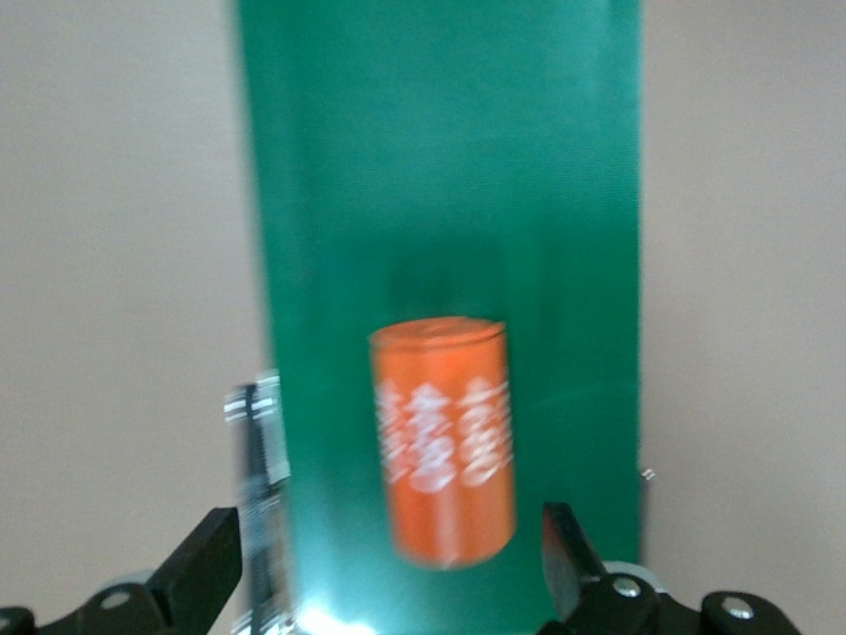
Operator: distance camera the orange cylinder
I need it in millimetres. Roughly is fine.
Robot: It's roughly 180 mm from the lens.
Operator: Estimate the actual length of the orange cylinder. I need it in millimetres. Roughly is fine.
Robot: Looks like 96 mm.
Operator: open gripper how much for the orange cylinder? I need it in millimetres. Roughly is fine.
Robot: Roughly 51 mm.
